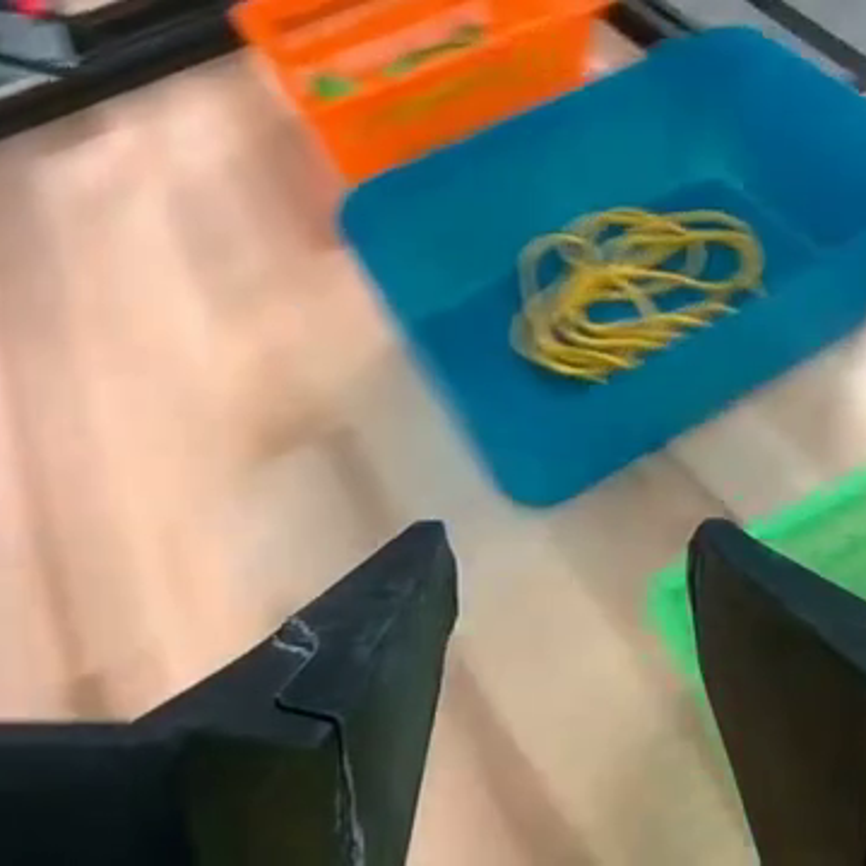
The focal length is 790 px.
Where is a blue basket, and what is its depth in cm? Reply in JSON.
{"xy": [718, 128], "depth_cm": 34.0}
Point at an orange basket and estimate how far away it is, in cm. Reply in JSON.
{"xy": [386, 92], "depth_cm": 33.4}
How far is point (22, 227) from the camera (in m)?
0.397
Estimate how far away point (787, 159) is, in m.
0.318
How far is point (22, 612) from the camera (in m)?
0.272
